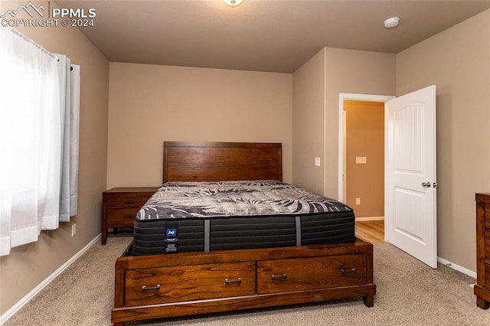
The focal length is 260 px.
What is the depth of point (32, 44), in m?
1.913
